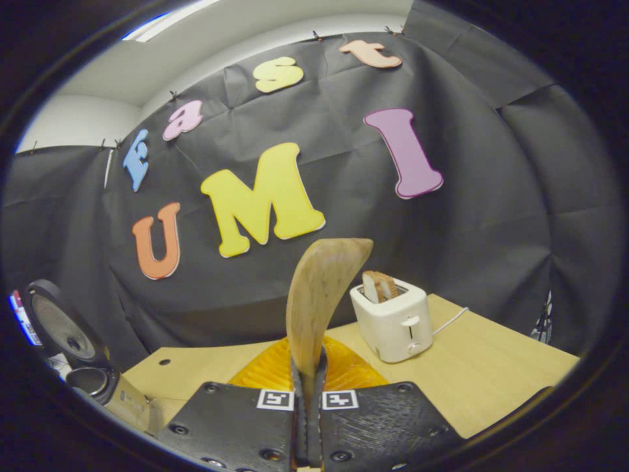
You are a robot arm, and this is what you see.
### farther from camera: point 290,219 than point 357,344? (Y/N)
Y

### what is distance of point 483,183 to the camera
About 50.0 cm

### Of point 429,381 and point 393,255, is the latter farther from the camera? (Y/N)
Y

### i need the depth for point 179,134
About 71.1 cm

### Depth to point 141,292, please.
About 72.1 cm

### How far from point 290,219 is point 393,255?
About 31.0 cm

